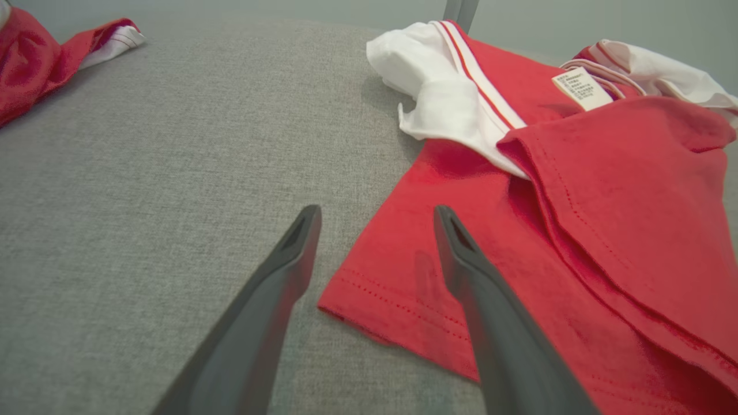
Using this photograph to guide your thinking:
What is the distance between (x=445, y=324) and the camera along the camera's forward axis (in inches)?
4.45

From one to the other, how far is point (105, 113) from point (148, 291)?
5.37 inches

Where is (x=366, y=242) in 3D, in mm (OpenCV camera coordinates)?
(-1, 20, 129)

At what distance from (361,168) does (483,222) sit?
0.072 metres

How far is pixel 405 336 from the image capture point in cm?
11.0

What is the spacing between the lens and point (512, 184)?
0.154 m

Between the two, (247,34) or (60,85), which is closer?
(60,85)

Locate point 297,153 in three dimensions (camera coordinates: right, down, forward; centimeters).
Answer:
(-4.2, -2.8, 16.6)

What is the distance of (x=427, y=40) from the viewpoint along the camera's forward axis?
197 millimetres

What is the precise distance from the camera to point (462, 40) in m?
0.205

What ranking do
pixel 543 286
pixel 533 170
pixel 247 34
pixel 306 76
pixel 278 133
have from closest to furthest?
pixel 543 286 < pixel 533 170 < pixel 278 133 < pixel 306 76 < pixel 247 34

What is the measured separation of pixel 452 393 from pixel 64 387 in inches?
5.56

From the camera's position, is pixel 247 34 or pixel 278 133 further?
pixel 247 34

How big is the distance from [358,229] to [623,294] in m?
0.124

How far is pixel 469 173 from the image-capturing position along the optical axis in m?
0.156

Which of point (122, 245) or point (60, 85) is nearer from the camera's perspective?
point (122, 245)

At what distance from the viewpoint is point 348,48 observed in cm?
26.8

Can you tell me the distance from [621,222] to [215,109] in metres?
0.243

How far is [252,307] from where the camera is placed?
66 mm

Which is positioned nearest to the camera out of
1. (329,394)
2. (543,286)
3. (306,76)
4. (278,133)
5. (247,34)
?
(329,394)

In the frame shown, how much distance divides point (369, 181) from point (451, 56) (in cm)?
11.6

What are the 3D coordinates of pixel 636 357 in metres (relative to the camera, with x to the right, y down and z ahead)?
(0.110, 0.065, 0.109)

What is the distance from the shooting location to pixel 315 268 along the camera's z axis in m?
0.126
